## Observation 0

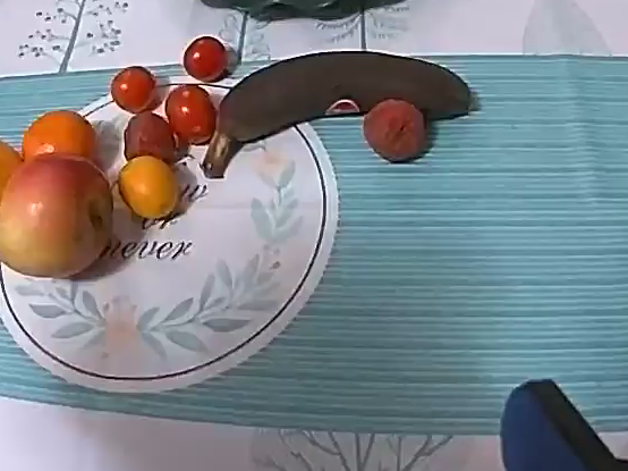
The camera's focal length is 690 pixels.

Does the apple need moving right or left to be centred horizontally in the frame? right
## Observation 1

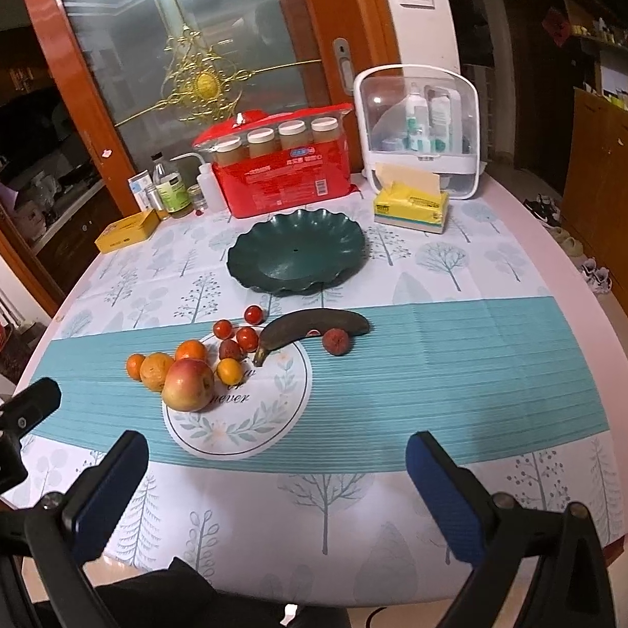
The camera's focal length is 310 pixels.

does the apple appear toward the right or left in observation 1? left
